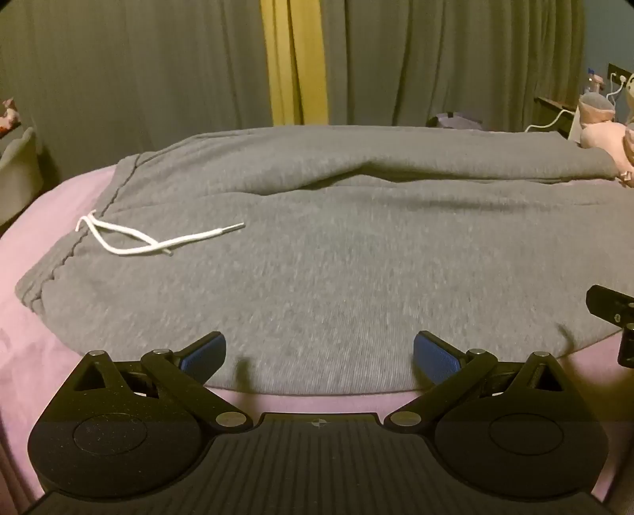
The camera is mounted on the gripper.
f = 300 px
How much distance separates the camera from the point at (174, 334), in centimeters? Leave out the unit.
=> 18.8
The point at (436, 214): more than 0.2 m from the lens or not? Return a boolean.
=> true
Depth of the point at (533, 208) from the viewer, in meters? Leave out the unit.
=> 0.268
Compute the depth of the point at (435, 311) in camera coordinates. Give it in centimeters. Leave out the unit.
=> 19.5
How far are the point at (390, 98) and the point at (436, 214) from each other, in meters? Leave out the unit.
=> 1.113
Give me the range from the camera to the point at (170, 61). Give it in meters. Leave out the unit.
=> 0.888
